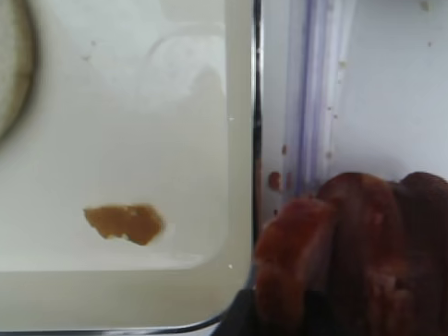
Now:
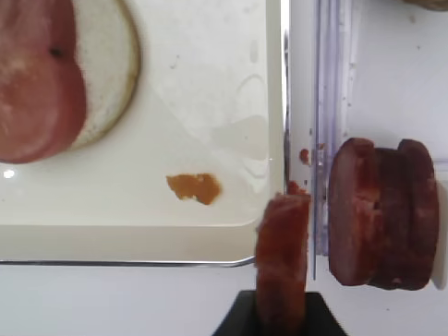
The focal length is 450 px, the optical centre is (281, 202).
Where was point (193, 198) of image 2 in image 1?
[123, 236]
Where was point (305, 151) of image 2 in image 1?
[275, 175]
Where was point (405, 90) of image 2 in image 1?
[407, 99]
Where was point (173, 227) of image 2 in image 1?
[96, 272]
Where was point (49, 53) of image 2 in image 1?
out of view
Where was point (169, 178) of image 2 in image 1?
[88, 212]
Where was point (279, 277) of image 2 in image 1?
moved
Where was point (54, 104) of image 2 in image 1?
out of view
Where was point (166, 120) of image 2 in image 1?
[79, 133]
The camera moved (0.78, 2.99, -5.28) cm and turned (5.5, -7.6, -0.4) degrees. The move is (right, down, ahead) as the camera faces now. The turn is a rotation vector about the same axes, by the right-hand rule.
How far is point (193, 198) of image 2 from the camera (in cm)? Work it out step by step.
In image 1: (123, 236)
Lens distortion: small
Without the rotation = (123, 236) rotated by (-5.5, 7.6, 0.4) degrees = (186, 277)
Shift in y = 277 − 198 = 79 px
Pixels from centre = 277 − 202 = 75 px
Depth = (focal length × move down − pixels from centre × move ahead) / shift = (450 × 2.99 − 75 × (-5.28)) / 79 = (1345.5 − (-396)) / 79 = 1741.5 / 79 = 22.0 cm
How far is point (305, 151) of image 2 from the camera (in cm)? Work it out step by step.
In image 1: (275, 175)
Lens distortion: small
Without the rotation = (275, 175) rotated by (-5.5, 7.6, 0.4) degrees = (335, 218)
Shift in y = 218 − 151 = 67 px
Pixels from centre = 218 − 202 = 16 px
Depth = (focal length × move down − pixels from centre × move ahead) / shift = (450 × 2.99 − 16 × (-5.28)) / 67 = (1345.5 − (-84.48)) / 67 = 1429.98 / 67 = 21.3 cm
